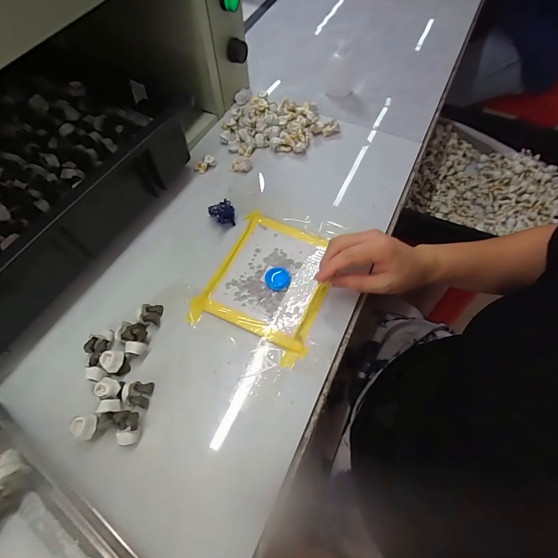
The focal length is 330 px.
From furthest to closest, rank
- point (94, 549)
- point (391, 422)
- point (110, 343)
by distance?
point (391, 422), point (110, 343), point (94, 549)

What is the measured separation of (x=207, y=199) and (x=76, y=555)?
0.393 m

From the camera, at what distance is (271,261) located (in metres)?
0.414

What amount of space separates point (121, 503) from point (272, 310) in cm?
22.9

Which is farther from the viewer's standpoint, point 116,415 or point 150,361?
point 150,361

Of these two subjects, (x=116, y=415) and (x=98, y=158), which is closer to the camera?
(x=116, y=415)

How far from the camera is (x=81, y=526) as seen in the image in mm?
287

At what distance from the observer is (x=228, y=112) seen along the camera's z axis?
536 millimetres

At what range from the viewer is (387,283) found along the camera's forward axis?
34.5 centimetres

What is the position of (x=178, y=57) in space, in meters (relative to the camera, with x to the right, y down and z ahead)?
(-0.137, -0.302, 0.452)

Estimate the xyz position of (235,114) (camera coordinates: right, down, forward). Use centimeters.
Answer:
(-7.0, -26.5, 53.5)

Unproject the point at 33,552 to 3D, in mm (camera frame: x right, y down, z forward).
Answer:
(-208, 232, 283)

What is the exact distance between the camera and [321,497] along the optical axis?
461 millimetres

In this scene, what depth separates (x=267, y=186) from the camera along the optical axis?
1.577ft

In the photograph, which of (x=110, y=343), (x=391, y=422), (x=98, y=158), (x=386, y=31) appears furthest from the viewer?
(x=386, y=31)

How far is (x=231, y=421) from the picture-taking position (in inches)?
13.48

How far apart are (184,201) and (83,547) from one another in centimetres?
37.6

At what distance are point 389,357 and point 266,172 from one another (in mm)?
331

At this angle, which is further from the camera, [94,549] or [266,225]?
[266,225]

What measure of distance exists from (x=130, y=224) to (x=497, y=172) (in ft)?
2.641

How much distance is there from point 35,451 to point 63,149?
1.177 ft

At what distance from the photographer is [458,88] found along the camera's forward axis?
977 mm

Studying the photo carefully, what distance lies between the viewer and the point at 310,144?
51.4cm
